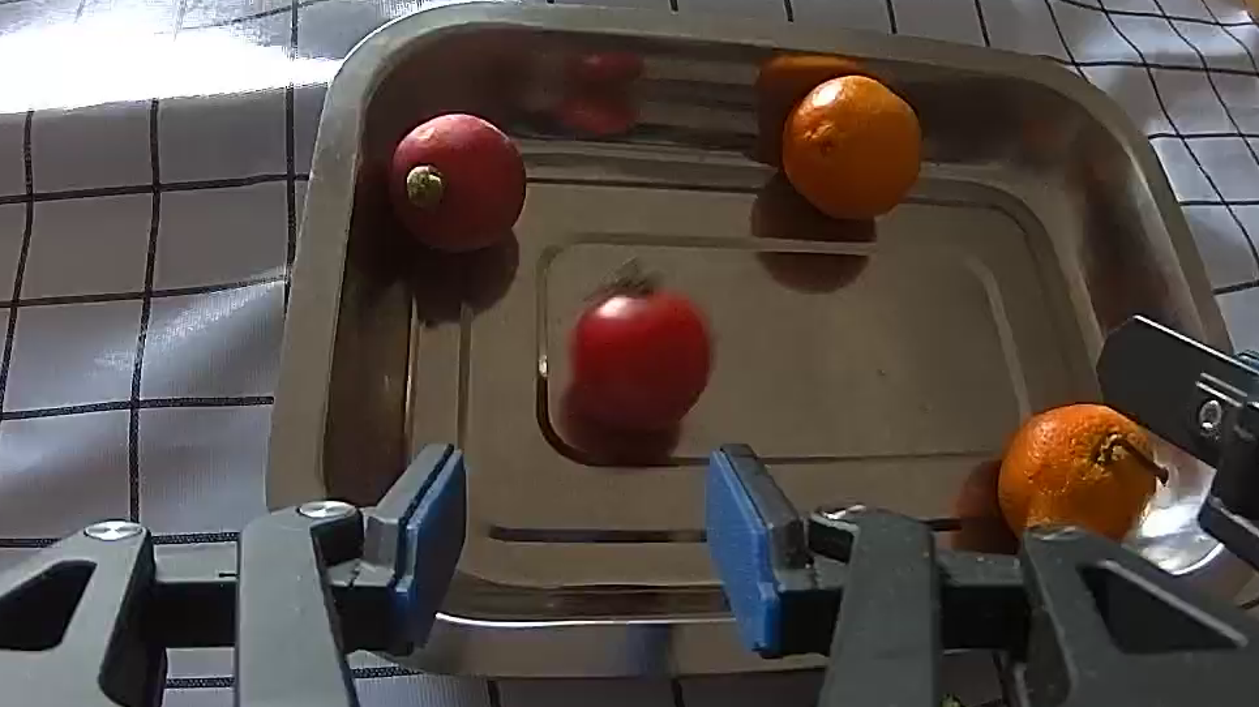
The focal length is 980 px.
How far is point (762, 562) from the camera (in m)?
0.103
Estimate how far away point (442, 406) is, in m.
0.233
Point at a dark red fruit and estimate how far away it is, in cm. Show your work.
Pixel: (458, 181)
Edge pixels: (441, 115), (475, 250)
Size in pixels = √((475 - 441)² + (250 - 115)²) = 139 px
True size ≈ 3.5 cm
Distance from the camera = focal length · true size / size in pixels = 980 · 3.5 / 139 = 24.7 cm
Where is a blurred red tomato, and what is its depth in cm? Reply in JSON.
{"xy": [638, 356], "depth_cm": 21.5}
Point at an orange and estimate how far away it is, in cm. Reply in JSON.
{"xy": [852, 146], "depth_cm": 26.0}
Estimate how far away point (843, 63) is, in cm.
27.9
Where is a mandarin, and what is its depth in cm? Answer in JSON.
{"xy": [1078, 468], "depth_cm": 21.0}
